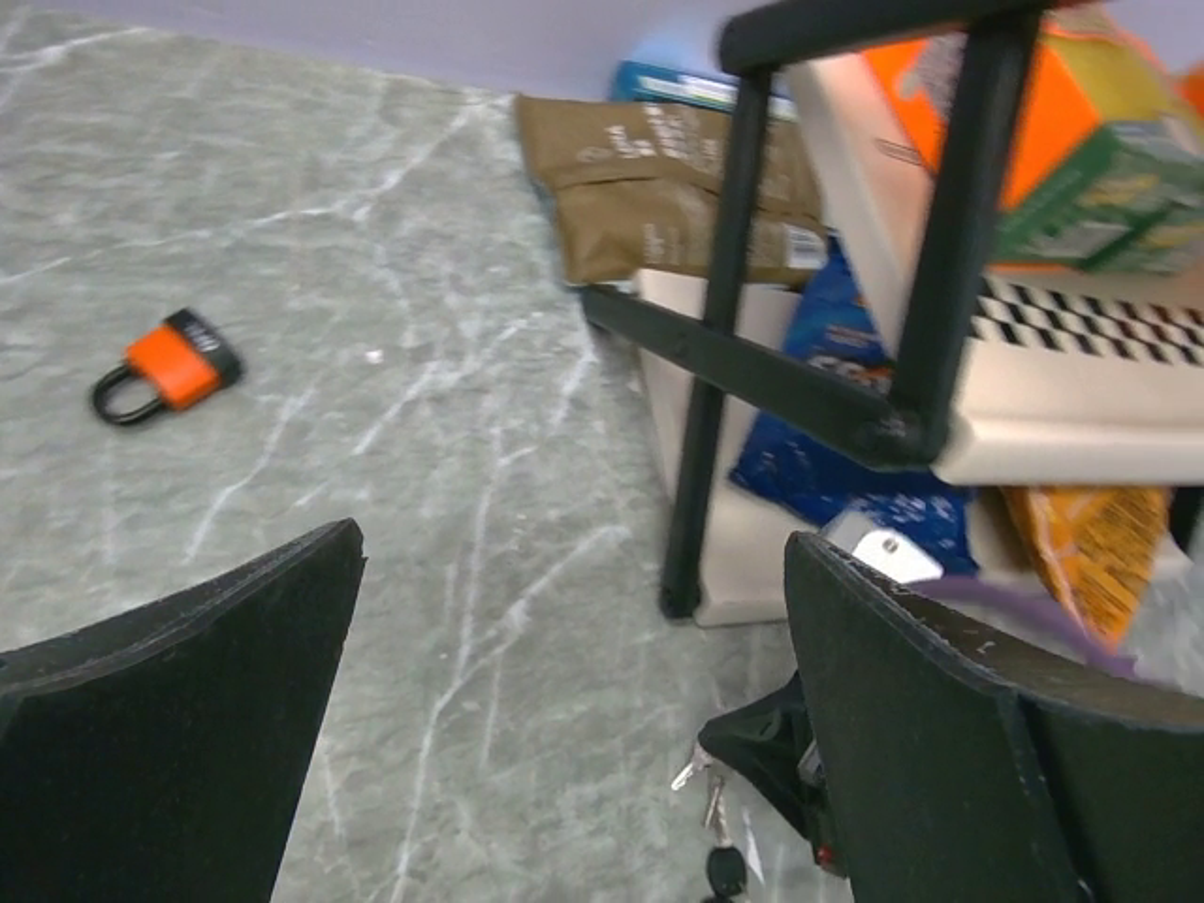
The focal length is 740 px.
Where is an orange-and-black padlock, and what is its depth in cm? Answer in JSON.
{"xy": [172, 367], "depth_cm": 38.7}
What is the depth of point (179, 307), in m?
0.426
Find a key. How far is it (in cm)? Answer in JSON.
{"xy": [691, 764], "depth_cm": 40.8}
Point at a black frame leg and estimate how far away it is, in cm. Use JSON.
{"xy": [725, 377], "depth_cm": 35.0}
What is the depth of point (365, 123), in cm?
54.4
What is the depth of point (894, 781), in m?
0.092
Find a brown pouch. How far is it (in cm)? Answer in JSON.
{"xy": [659, 170], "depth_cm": 56.7}
